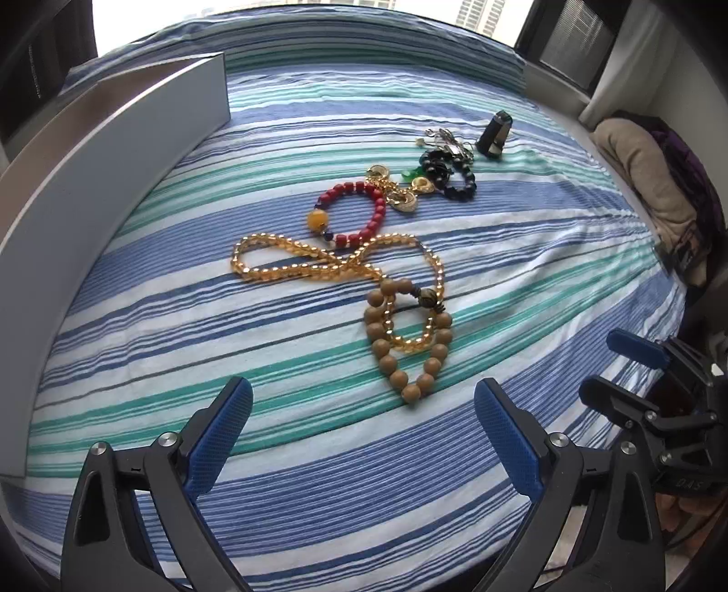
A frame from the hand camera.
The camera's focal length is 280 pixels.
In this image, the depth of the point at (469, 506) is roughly 139 mm.
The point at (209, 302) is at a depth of 176 mm.
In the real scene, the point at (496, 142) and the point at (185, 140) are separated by 393 mm, point to point.
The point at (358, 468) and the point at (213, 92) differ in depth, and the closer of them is the point at (358, 468).
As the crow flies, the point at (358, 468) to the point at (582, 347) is 230 mm.
